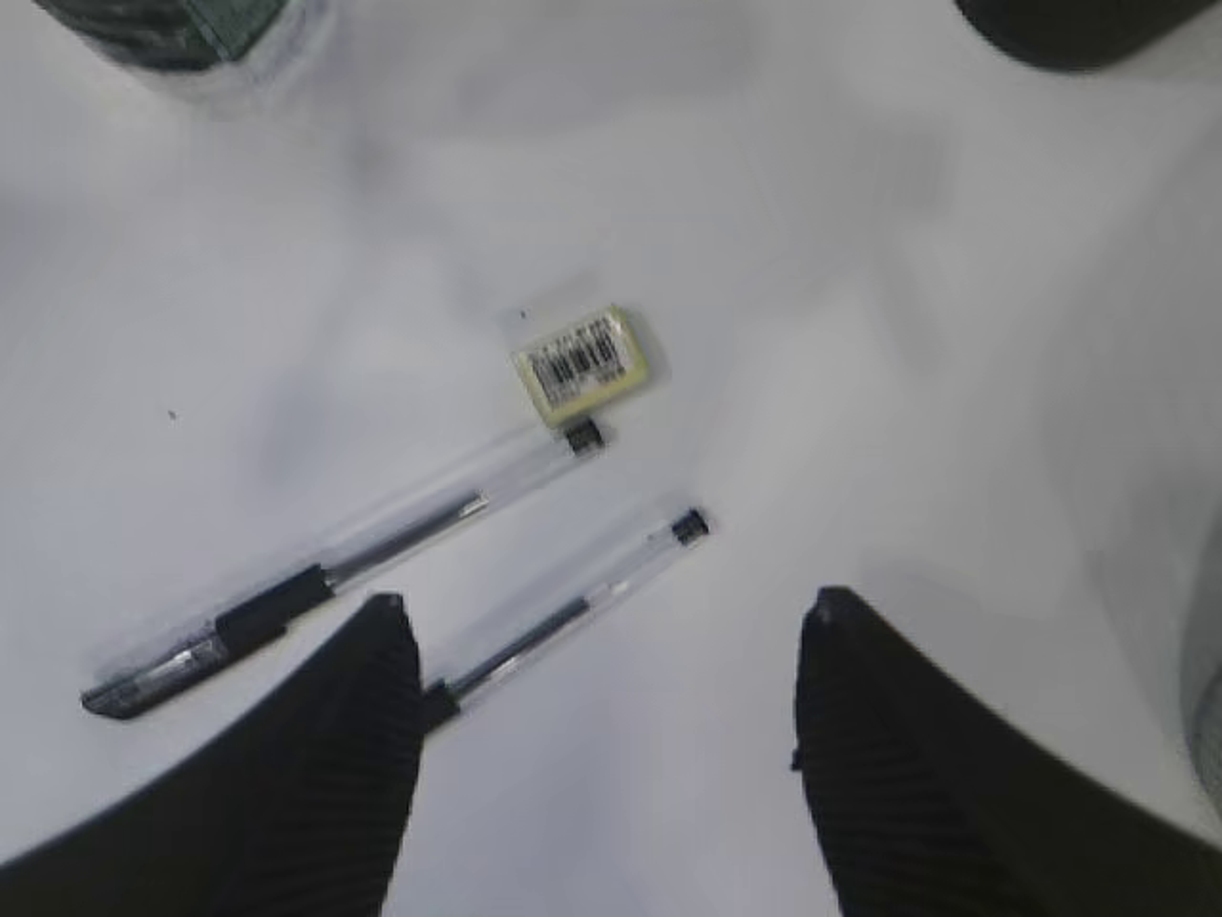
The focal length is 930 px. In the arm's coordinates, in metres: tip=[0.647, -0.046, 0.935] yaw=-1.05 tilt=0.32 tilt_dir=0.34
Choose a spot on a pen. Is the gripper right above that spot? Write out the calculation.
Pen: pixel (252, 625)
Going straight down, the gripper lands at: (565, 460)
Offset right in the image ≈ -0.083 m
Offset up in the image ≈ -0.040 m
Image right, in the arm's axes = (cos(yaw), sin(yaw)) = (cos(-1.05), sin(-1.05)) = (0.498, -0.867)
Image up, in the arm's axes = (-sin(yaw), cos(yaw)) = (0.867, 0.498)
Move = offset right · image right + offset up · image up = -0.083 · (0.498, -0.867) + (-0.040) · (0.867, 0.498) = (-0.076, 0.052) m
Goal = tip + move = (0.647, -0.046) + (-0.076, 0.052) = (0.571, 0.006) m
Length of the move = √((-0.076)² + 0.052²) = 0.092 m
Lined up (within 0.02 m)? 0.092 ≥ 0.02, so no
